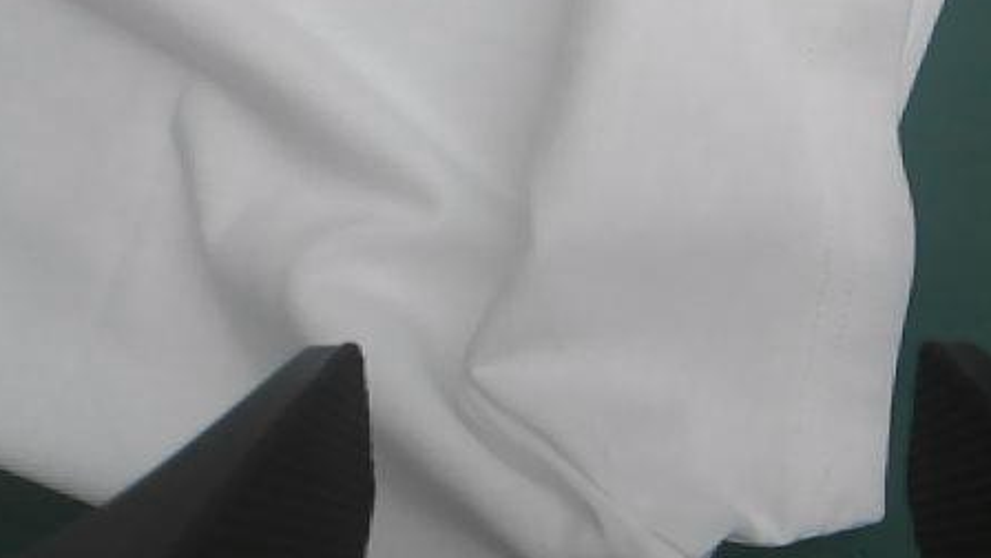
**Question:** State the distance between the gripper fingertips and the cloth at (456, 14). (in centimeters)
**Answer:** 16

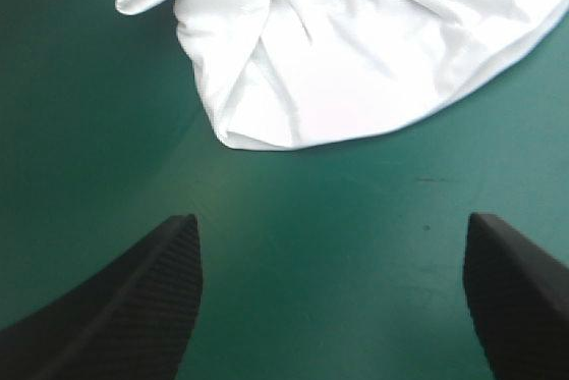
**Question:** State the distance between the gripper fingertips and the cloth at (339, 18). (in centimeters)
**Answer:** 21

